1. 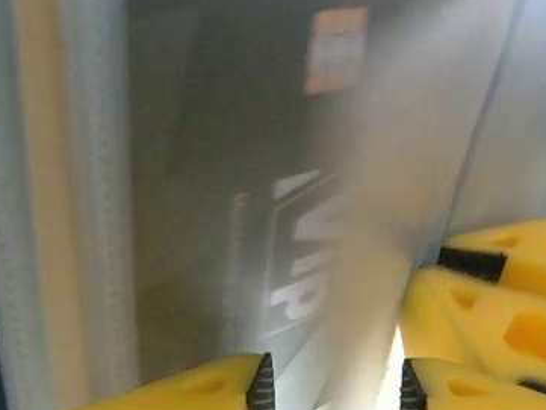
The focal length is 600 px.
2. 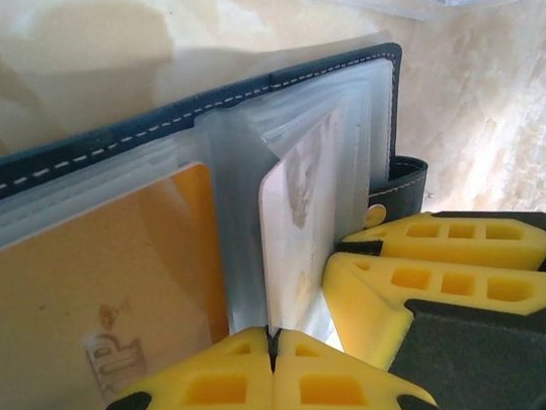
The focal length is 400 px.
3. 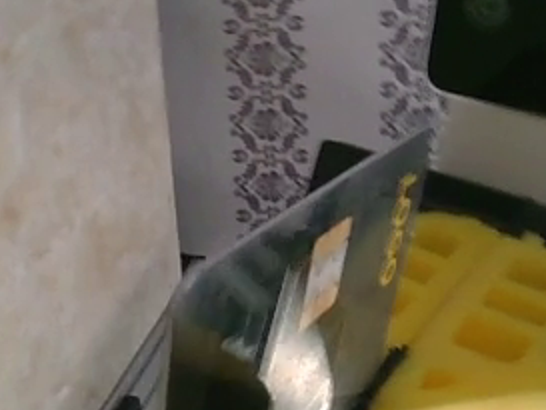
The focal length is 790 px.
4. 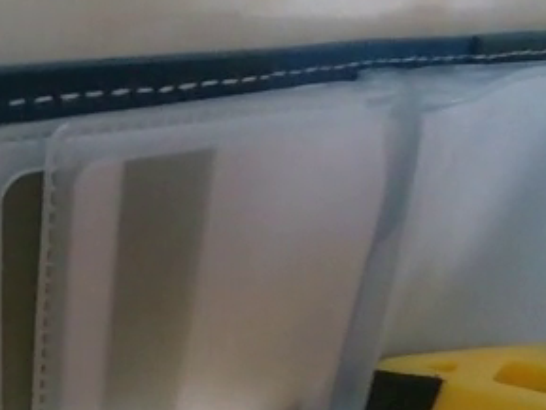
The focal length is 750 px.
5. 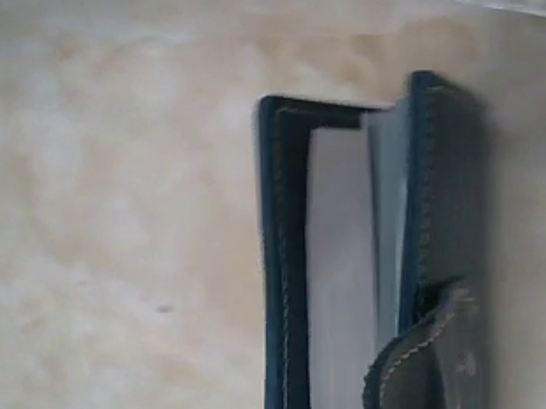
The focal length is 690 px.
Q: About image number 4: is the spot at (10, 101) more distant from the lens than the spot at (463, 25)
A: No.
